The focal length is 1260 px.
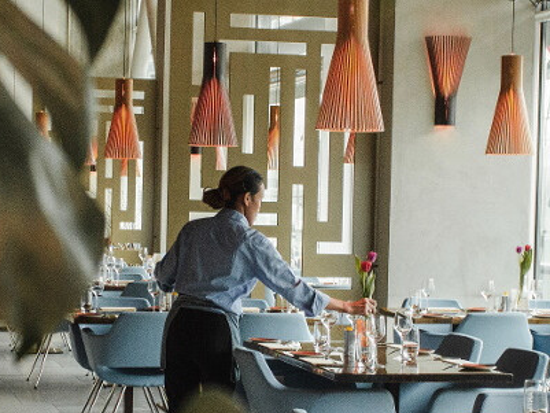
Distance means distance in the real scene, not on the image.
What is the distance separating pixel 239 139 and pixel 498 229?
2.74 metres

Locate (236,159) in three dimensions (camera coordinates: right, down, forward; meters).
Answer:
(-0.26, -0.31, 8.43)

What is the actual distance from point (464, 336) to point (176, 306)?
175 cm

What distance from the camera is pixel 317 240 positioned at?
8.46m

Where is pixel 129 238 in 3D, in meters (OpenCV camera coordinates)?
(-1.49, 0.32, 12.80)

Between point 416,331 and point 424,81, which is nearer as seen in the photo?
point 416,331

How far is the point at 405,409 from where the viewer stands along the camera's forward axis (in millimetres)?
6196

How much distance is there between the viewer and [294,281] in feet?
18.2

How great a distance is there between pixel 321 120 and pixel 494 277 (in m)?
3.77

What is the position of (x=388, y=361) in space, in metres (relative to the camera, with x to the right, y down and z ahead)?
(0.51, 0.70, 5.72)

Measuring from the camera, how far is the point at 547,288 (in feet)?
34.5

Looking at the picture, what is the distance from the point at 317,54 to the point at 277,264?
3.24m

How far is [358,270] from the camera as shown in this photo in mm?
8445

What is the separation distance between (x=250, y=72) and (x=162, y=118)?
209 inches

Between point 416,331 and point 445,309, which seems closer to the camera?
point 416,331

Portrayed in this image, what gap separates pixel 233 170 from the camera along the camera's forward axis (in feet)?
18.3

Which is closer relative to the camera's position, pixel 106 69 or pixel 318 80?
pixel 106 69

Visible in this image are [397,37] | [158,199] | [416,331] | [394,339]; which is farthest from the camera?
[158,199]

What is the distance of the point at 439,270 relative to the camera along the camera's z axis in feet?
32.5

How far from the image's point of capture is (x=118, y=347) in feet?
22.6

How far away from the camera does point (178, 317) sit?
217 inches

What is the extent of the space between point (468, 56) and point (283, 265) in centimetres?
486

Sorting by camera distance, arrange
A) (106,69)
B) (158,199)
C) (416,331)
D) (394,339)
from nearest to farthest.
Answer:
(106,69)
(416,331)
(394,339)
(158,199)
